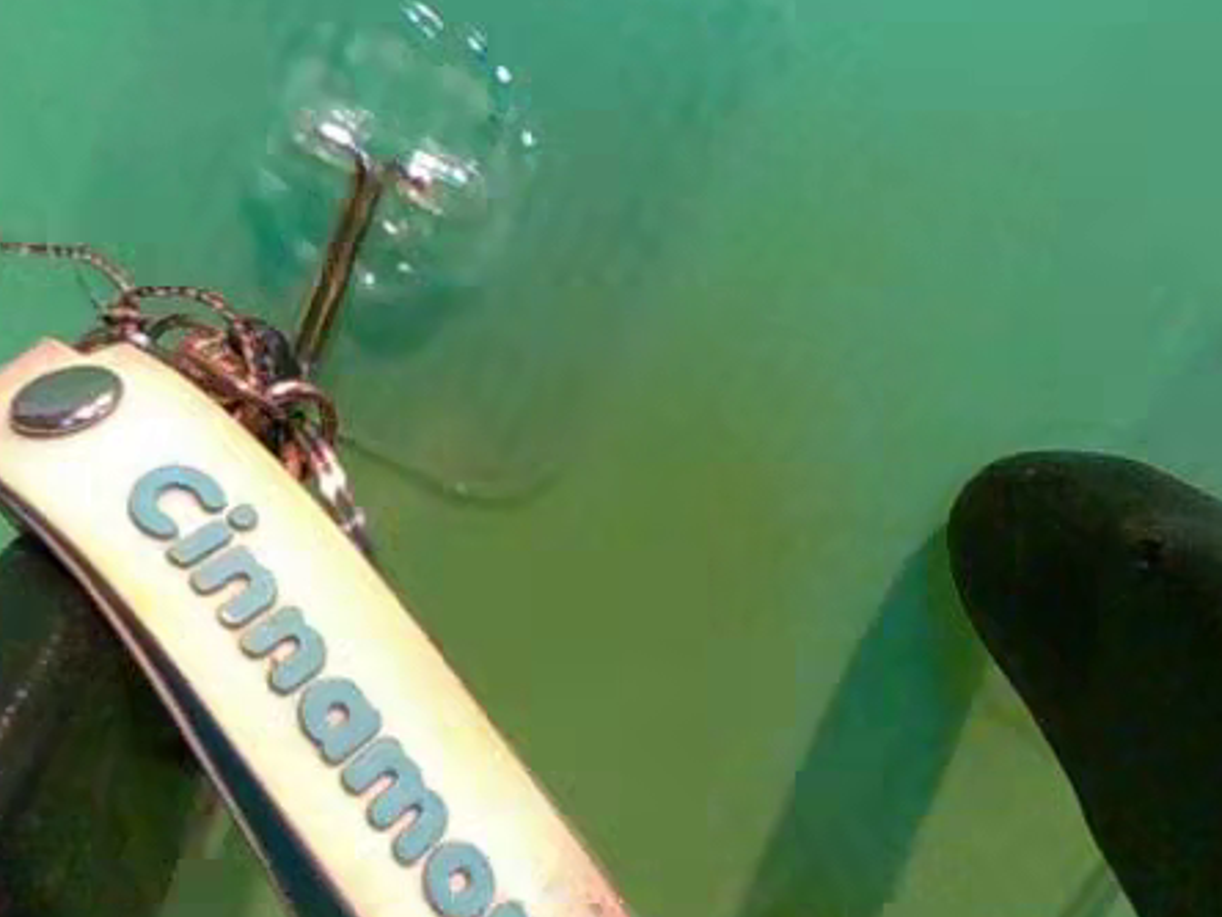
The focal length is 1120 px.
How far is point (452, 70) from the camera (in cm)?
10.1
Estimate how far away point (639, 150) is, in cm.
10.3
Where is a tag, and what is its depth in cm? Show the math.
Position in the image: (315, 700)
Endpoints: (224, 794), (427, 639)
Span in pixels = sqrt((427 - 224)^2 + (794 - 639)^2) = 255 px
Actual span: about 1.6 cm
Depth = focal length * actual span / span in pixels = 1120 * 1.6 / 255 = 7.0 cm
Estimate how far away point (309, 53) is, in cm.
10.2
